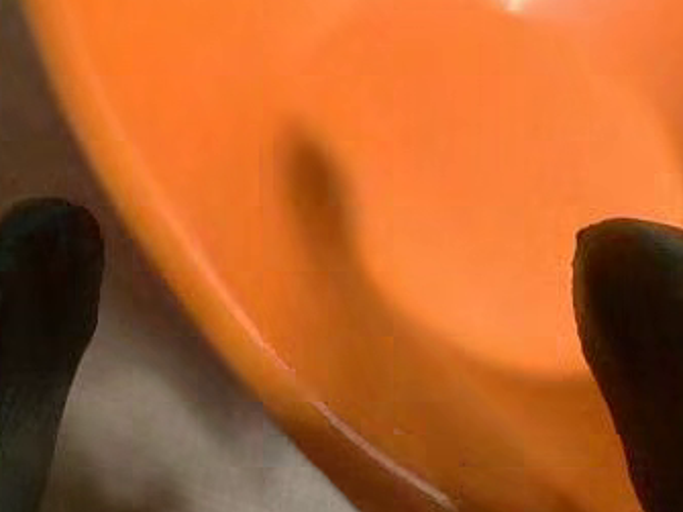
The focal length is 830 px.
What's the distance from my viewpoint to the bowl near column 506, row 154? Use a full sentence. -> The estimated depth of the bowl near column 506, row 154 from the camera is 0.172 m.
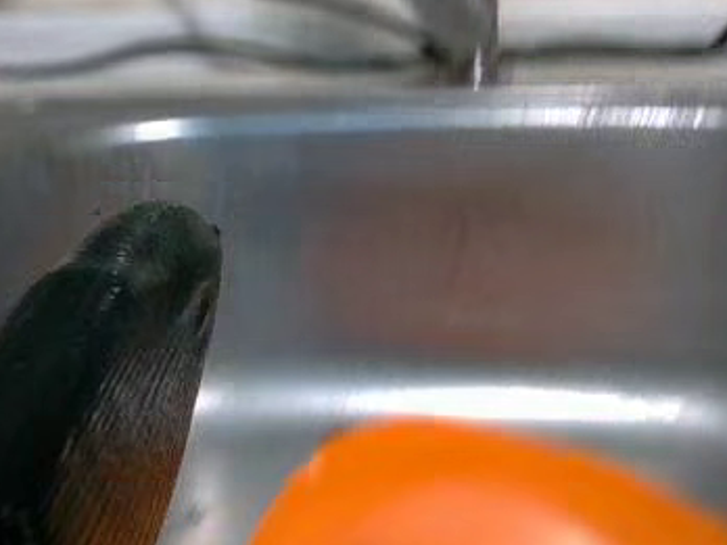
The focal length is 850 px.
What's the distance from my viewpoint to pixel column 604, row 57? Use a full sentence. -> The estimated depth of pixel column 604, row 57 from the camera is 0.478 m.
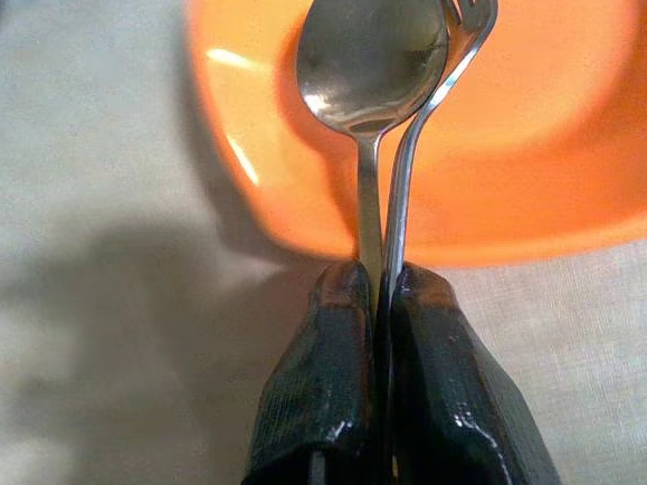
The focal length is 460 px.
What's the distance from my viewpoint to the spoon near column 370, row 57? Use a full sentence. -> The estimated depth of the spoon near column 370, row 57 from the camera is 0.124 m.
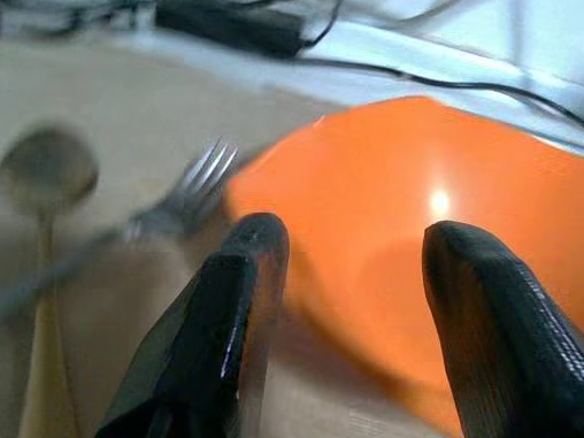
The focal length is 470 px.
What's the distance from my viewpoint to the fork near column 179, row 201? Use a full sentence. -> The estimated depth of the fork near column 179, row 201 from the camera is 0.233 m.
